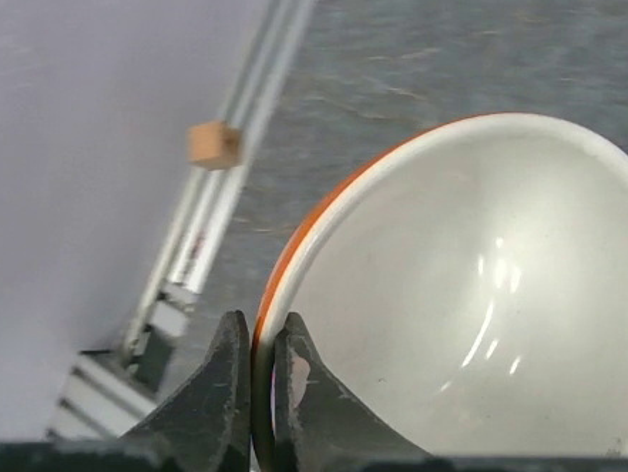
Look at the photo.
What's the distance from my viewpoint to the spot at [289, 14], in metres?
About 0.490 m.
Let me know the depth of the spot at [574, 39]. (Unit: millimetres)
About 399 mm.
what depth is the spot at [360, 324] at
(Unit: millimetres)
About 171 mm.
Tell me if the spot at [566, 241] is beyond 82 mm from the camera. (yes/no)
Yes.
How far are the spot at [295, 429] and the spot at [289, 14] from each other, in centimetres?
About 45.7 cm.
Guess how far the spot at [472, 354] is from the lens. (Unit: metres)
About 0.184 m.
